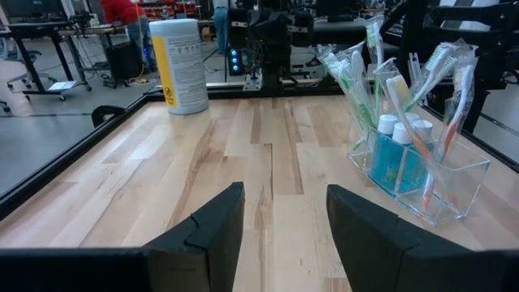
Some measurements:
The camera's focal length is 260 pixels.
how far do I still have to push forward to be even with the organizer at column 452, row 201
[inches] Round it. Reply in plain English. Only counting the approach direction, the organizer at column 452, row 201 is forward of the fingertip plane by 7 inches.
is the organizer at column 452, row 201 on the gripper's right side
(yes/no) yes
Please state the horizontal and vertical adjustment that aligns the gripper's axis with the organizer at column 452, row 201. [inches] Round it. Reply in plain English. The alignment correction needed for the organizer at column 452, row 201 in the gripper frame is 9 inches right and 4 inches down.
